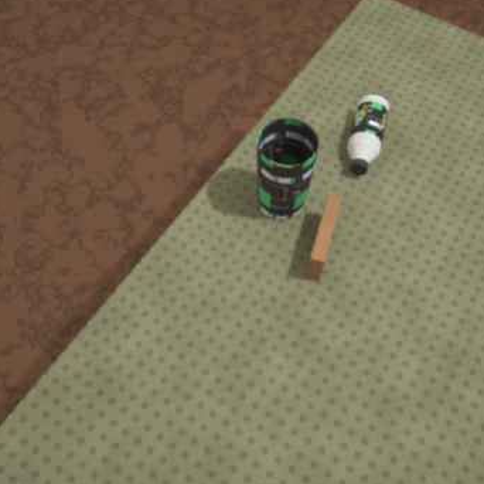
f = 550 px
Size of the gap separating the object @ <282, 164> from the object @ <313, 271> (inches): 1.3
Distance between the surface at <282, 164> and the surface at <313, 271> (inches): 7.5
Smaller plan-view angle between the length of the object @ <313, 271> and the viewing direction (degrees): 17
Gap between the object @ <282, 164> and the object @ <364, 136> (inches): 3.3
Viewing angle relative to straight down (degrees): 29
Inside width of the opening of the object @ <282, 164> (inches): 3.4
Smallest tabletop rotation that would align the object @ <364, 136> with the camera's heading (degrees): 16
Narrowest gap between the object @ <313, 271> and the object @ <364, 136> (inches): 3.4
